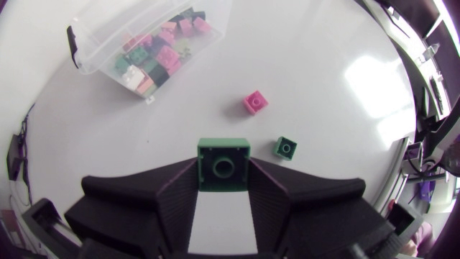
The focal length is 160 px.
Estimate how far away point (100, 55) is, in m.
0.127
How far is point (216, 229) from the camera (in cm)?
23.2
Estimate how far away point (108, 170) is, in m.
0.256
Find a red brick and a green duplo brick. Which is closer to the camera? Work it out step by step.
Red brick: at (255, 101), depth: about 27.9 cm
Green duplo brick: at (224, 165), depth: about 9.9 cm
Compare the depths: 9.9 < 27.9
Closer: green duplo brick
